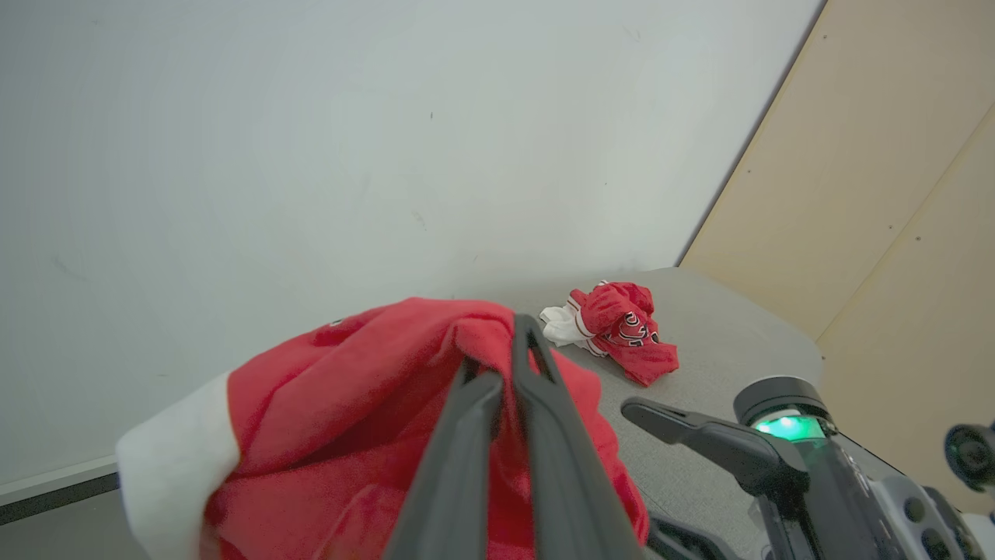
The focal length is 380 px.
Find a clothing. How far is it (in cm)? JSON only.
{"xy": [602, 321], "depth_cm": 53.2}
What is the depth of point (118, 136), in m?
0.356
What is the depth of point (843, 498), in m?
0.134
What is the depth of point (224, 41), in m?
0.374
